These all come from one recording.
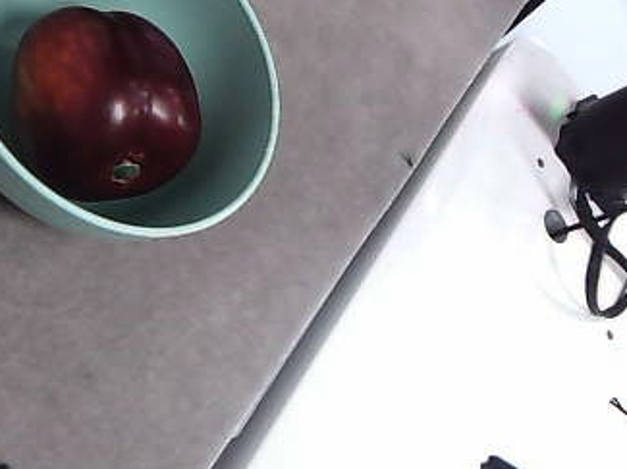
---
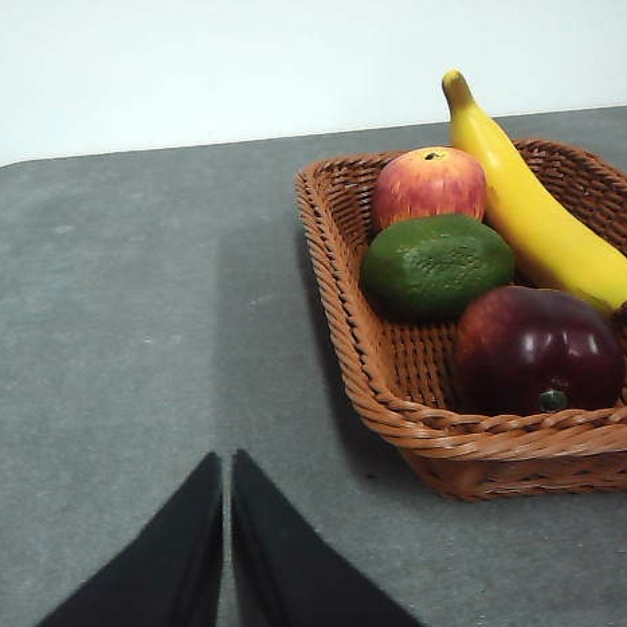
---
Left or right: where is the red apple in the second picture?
Right
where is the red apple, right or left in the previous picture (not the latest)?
Left
